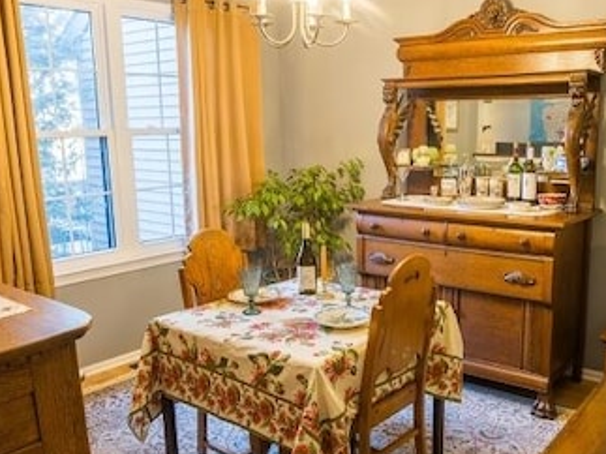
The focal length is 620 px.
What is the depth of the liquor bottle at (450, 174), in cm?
377.0
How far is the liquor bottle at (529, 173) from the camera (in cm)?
345.9
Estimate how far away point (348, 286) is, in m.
2.398
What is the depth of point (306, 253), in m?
2.592
